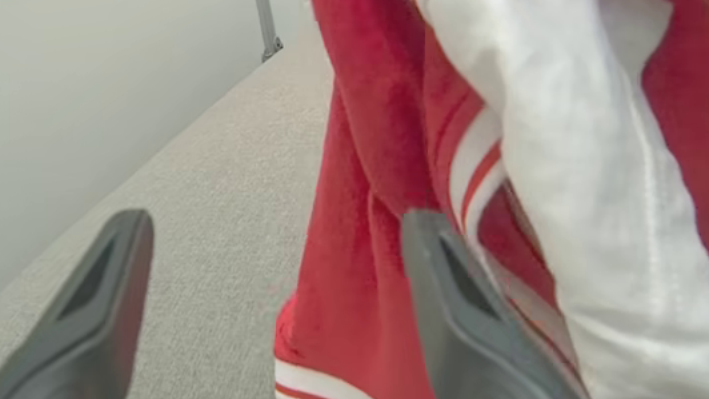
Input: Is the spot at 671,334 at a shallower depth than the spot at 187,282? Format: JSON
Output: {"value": true}
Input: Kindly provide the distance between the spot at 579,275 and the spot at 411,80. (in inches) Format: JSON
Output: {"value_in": 2.9}
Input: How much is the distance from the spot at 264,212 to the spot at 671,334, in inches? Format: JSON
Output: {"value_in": 13.5}
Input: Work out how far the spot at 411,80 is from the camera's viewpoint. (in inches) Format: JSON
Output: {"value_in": 7.3}
